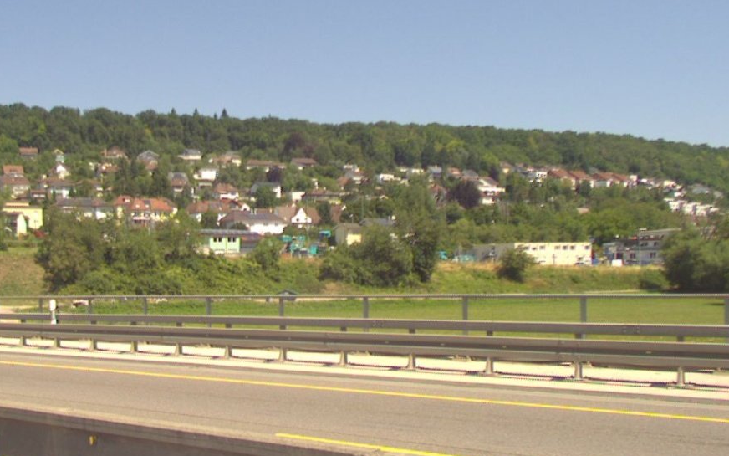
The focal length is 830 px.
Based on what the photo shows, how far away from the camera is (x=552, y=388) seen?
1233 cm

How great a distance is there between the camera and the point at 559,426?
30.5ft

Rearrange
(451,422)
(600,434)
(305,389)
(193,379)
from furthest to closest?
(193,379), (305,389), (451,422), (600,434)

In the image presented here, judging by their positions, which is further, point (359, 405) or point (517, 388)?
point (517, 388)

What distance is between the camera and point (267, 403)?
10.8 meters

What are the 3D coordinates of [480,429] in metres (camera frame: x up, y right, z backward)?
(-2.04, 1.17, -8.99)

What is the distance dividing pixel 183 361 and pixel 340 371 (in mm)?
3676

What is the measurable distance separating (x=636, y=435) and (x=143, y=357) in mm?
11143

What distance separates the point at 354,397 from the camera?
1169 centimetres

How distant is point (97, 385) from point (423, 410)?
5.42 meters

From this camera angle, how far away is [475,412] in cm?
1046

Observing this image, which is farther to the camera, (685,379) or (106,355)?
(106,355)

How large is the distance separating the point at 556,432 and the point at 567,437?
0.14 meters

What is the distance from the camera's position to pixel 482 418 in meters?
9.80

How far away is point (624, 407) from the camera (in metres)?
10.9

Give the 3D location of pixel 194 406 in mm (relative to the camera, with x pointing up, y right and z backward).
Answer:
(-2219, -2178, -10427)

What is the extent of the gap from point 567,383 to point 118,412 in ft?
21.3

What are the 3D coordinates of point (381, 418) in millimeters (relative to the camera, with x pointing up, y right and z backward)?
(-2142, 178, -9749)

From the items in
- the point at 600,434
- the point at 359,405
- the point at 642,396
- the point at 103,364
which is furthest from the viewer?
the point at 103,364

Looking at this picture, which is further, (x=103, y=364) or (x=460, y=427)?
(x=103, y=364)

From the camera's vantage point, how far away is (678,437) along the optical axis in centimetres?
870

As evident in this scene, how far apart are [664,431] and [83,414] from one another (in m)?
6.36

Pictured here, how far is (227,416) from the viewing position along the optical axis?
9.70m
